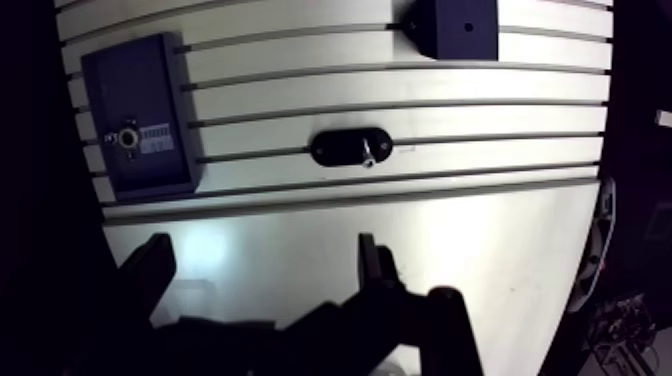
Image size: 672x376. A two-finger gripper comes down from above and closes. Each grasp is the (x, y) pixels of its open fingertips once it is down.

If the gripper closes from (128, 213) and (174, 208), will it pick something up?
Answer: No

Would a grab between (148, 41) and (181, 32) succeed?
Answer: No

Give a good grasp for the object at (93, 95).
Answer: [[173, 138], [205, 130]]

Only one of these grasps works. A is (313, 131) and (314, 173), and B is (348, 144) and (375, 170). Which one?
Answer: B

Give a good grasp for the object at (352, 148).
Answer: [[352, 127], [365, 178]]

